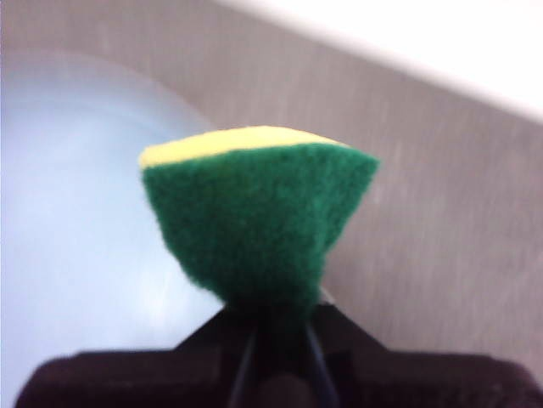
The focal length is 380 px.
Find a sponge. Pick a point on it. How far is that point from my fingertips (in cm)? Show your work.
Where the fingertips would meet: at (277, 276), depth ≈ 13.4 cm
Sponge: at (253, 203), depth ≈ 8.2 cm
Forward = object depth − fingertip depth = 8.2 − 13.4 = -5.2 cm
Right of the fingertips ≈ -0.5 cm
Down from the fingertips ≈ -2.6 cm
Distance = √(forward² + right² + down²) = √((-5.2)² + (-0.5)² + (-2.6)²) = 5.8 cm
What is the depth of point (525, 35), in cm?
54.8
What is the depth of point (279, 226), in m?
0.084
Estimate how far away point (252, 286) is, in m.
0.090
